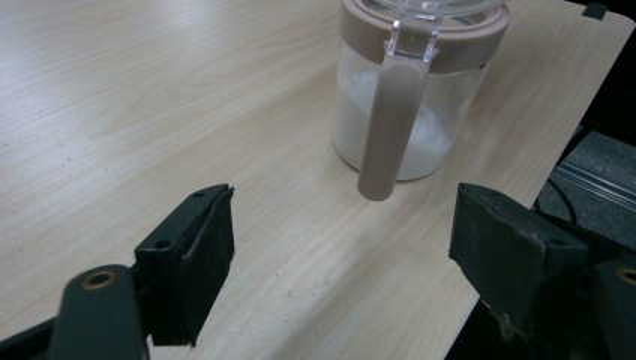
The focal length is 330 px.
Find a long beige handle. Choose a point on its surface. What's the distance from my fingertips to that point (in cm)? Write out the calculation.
Where the fingertips would meet: pixel (345, 201), depth ≈ 11.4 cm
Long beige handle: pixel (402, 75), depth ≈ 12.2 cm
Ahead = object depth - fingertip depth = 12.2 - 11.4 = 0.8 cm
Right of the fingertips ≈ 2.2 cm
Down from the fingertips ≈ -4.7 cm
Straight-line distance = sqrt(ahead^2 + right^2 + down^2) = sqrt(0.8^2 + 2.2^2 + (-4.7)^2) = 5.3 cm
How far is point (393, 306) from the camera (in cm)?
15.0
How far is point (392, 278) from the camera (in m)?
0.159
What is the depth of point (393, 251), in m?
0.169
